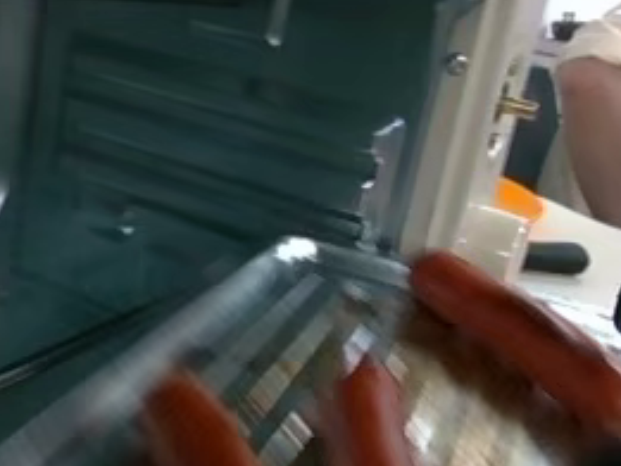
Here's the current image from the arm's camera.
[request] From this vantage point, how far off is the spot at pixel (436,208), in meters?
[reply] 0.365
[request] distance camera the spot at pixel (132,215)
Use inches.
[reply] 17.0
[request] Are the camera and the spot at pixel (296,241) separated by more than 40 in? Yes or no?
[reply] No.
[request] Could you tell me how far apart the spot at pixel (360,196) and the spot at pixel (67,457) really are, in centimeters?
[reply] 19.7
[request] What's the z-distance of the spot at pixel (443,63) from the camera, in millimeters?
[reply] 349
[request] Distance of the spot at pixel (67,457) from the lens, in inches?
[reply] 8.4
